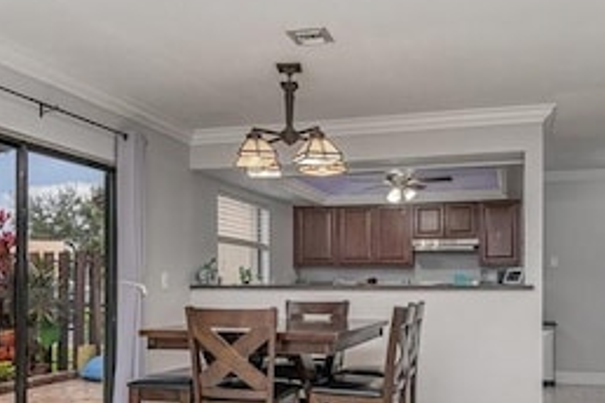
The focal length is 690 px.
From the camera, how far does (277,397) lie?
3.42 metres

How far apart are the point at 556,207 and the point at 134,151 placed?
5104 mm

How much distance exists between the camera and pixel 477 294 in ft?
16.6

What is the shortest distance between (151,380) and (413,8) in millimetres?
2312

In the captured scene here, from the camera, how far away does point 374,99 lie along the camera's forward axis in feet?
15.9

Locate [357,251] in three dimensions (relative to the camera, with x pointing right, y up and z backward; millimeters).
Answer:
(651, -617, -8042)

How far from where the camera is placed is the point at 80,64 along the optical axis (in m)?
4.14

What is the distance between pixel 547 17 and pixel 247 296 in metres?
3.22

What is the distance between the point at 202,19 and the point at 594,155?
4.82 meters

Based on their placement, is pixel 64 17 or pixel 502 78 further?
pixel 502 78

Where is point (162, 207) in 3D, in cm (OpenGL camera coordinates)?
(-107, -7, -537)

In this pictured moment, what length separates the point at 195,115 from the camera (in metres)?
5.34

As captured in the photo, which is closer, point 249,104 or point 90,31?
point 90,31

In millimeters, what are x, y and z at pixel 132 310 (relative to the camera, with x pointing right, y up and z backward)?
(-1157, -759, -4669)

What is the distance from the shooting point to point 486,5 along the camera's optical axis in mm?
3249

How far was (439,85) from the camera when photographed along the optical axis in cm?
450

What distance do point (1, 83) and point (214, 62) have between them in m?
1.15

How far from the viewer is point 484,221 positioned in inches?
302

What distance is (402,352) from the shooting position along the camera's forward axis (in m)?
3.59

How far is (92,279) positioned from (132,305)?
0.32m
